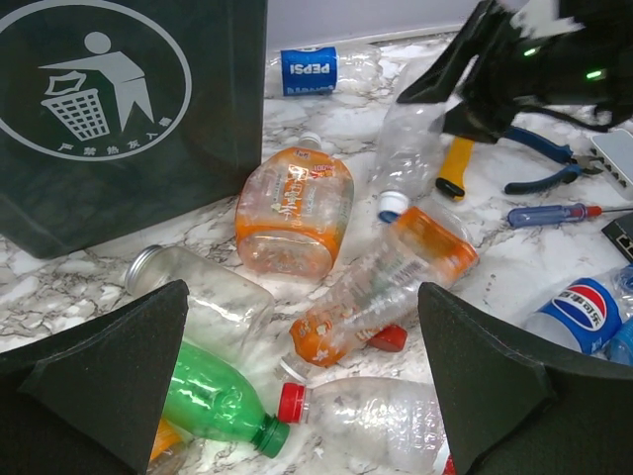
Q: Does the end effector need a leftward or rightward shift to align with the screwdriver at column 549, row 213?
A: Right.
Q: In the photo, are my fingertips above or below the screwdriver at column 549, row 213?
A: Below.
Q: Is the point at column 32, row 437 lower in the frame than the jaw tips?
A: Yes.
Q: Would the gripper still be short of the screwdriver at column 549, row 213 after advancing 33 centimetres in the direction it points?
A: No.
